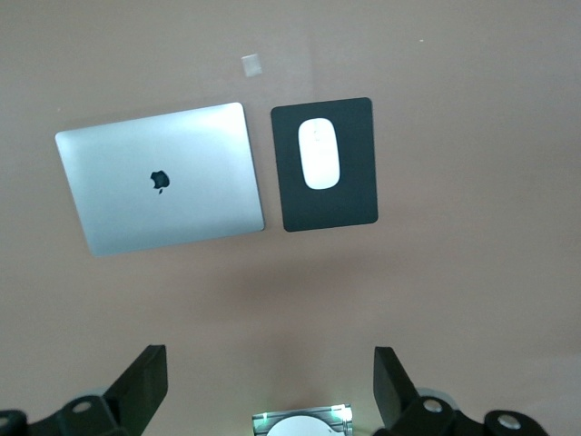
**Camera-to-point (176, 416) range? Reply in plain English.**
Depth: 693 millimetres.

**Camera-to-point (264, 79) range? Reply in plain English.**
Depth: 548 millimetres.

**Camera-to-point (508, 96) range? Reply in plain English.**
Depth: 562 millimetres.

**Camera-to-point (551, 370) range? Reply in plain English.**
Depth: 683 millimetres.

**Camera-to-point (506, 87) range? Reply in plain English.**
Depth: 558 millimetres.

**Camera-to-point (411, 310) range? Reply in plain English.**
Depth: 648 millimetres.

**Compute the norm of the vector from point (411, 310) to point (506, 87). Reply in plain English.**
Straight line: 407 millimetres.

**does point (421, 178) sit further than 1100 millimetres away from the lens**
No.

